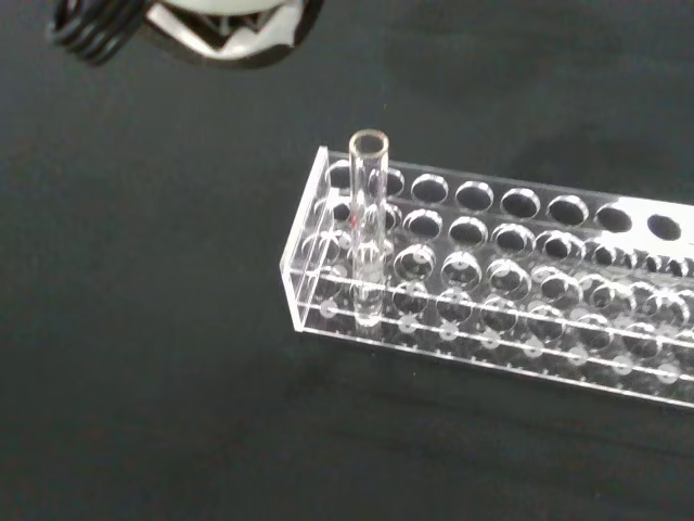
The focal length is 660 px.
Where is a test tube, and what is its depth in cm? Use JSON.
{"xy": [370, 145], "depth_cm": 27.9}
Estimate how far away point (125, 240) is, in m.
0.428
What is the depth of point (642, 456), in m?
0.346
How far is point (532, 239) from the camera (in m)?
0.352
